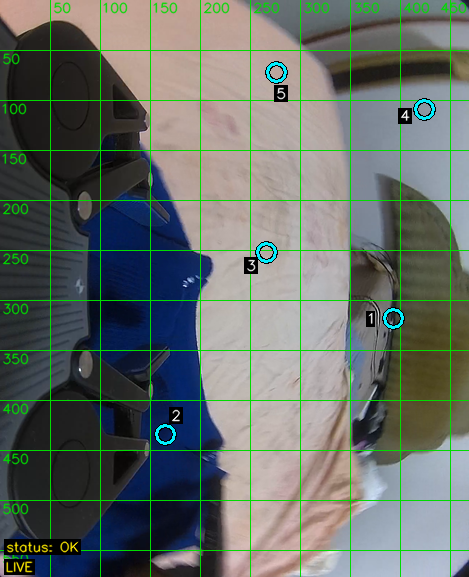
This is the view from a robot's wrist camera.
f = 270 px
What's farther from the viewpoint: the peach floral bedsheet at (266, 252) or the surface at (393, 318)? The surface at (393, 318)
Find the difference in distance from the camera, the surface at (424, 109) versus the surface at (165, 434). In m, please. 0.511 metres
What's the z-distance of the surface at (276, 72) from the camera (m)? 0.257 metres
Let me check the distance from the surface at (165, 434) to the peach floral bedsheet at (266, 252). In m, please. 0.194 metres
